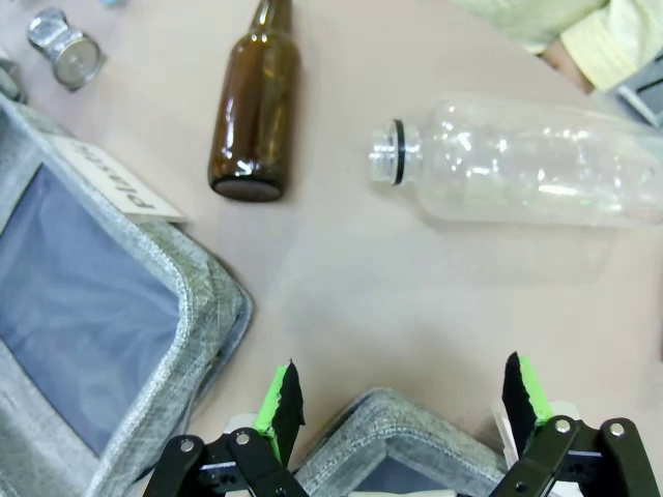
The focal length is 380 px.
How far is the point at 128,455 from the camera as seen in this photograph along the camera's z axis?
17.0cm

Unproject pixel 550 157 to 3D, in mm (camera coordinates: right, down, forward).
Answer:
(129, -59, 185)

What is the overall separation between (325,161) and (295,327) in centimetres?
11.7

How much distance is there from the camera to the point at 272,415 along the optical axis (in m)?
0.10

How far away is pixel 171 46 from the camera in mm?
280

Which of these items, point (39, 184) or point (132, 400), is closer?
point (132, 400)

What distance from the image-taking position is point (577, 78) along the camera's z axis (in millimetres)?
307

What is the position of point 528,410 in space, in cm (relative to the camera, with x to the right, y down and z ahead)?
(5.8, 4.3, 9.2)

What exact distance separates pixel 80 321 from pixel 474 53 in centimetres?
38.6

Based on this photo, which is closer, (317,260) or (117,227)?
(117,227)

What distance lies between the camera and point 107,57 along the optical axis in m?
0.28

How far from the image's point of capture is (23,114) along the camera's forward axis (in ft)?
0.61

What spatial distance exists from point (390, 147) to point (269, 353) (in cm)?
15.0

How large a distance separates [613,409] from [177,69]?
0.46 metres

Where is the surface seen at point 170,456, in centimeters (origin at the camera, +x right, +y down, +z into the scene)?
(-4.1, 5.1, 8.4)

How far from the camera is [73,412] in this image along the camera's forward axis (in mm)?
231

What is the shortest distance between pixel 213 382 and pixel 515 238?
0.764ft

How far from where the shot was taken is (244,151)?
0.21 metres

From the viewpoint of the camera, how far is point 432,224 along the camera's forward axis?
0.824 feet

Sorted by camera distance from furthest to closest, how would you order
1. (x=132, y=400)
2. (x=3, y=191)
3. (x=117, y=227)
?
(x=3, y=191), (x=132, y=400), (x=117, y=227)

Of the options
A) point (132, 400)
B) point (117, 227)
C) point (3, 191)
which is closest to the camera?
point (117, 227)

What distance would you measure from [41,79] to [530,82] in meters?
0.48

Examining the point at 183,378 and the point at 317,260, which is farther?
the point at 317,260
